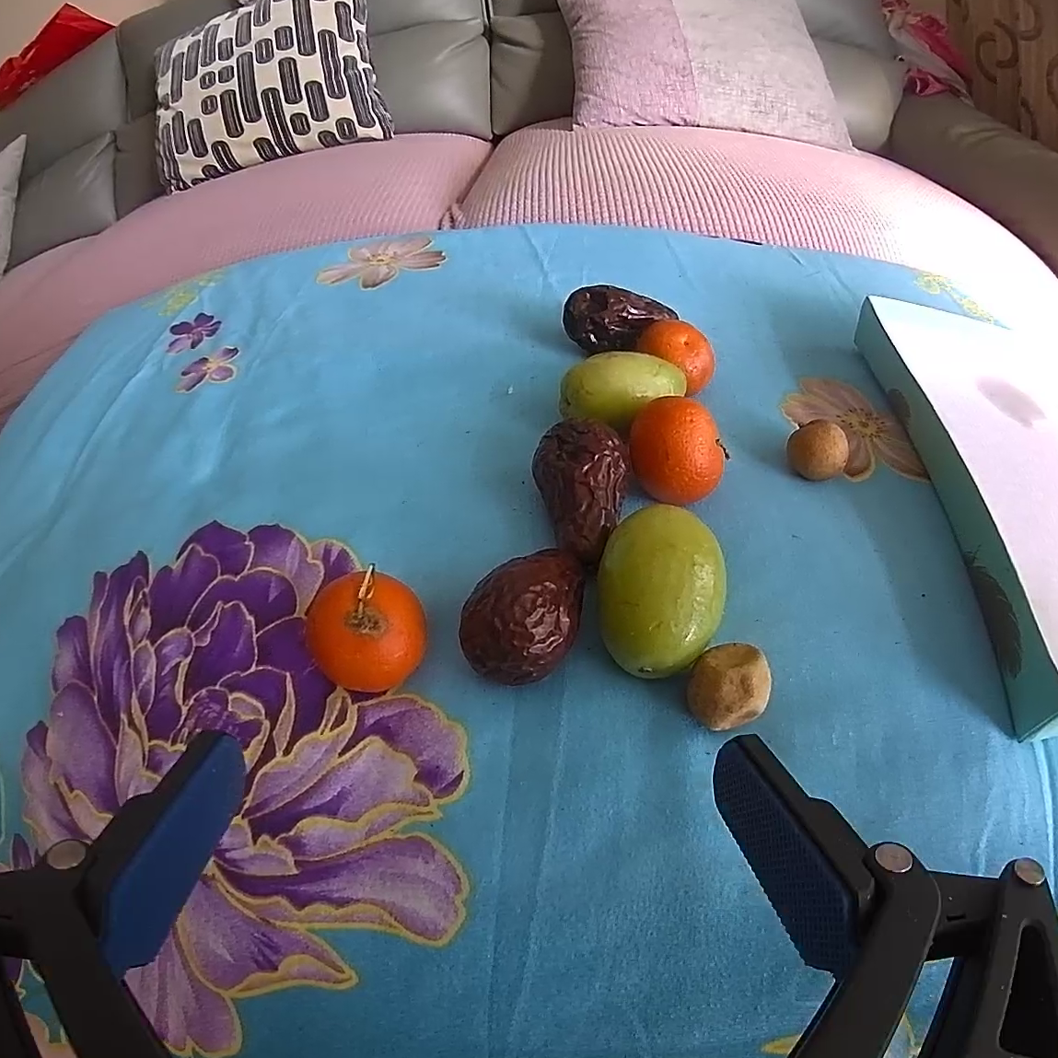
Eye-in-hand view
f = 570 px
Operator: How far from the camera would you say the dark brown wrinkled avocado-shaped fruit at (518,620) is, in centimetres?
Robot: Roughly 15.2 centimetres.
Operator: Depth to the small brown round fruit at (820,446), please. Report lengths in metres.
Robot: Roughly 0.186 metres.
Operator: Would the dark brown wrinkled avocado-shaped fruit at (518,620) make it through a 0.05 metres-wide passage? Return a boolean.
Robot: True
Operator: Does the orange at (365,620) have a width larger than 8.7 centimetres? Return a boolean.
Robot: False
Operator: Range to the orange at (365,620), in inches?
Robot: Roughly 6.1 inches.
